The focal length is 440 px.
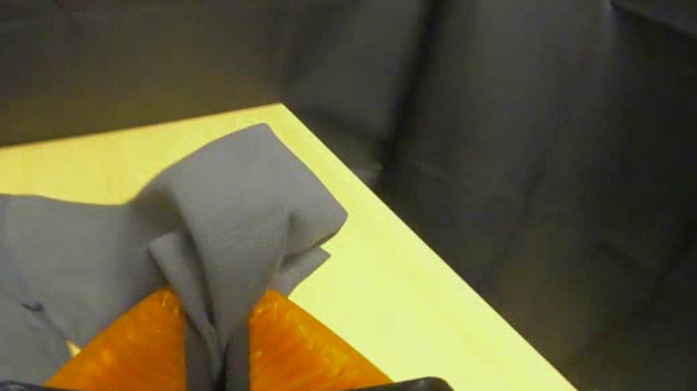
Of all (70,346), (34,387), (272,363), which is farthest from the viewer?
(70,346)

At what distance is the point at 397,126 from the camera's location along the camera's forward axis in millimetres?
796

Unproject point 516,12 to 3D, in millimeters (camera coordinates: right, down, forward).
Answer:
(269, -274, 552)

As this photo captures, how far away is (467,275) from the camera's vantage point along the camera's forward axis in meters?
0.768

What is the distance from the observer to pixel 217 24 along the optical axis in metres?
0.536

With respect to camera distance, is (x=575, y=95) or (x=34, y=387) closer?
(x=34, y=387)

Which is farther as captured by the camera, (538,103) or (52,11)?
(538,103)

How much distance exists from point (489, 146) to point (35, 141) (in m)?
0.708

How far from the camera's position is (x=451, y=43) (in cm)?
64.4

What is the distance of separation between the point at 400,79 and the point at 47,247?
62.3 centimetres

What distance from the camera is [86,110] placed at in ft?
1.722

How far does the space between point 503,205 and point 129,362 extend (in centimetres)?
66.8

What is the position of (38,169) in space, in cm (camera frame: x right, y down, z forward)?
(-41.9, -2.2, 47.9)

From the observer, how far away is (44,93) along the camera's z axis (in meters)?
0.460

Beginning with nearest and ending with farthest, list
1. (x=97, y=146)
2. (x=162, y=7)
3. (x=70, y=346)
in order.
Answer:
(x=70, y=346)
(x=162, y=7)
(x=97, y=146)

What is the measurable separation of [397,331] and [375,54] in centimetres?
52.1

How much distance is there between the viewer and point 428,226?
0.787 metres

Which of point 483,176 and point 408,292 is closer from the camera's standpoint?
point 408,292

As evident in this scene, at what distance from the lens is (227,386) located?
9.3 cm

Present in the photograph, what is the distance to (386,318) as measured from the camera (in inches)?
15.43

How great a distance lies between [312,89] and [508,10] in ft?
1.205

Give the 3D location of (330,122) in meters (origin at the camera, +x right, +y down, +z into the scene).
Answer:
(-0.032, -0.149, 0.773)

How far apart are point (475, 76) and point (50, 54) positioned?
24.47 inches
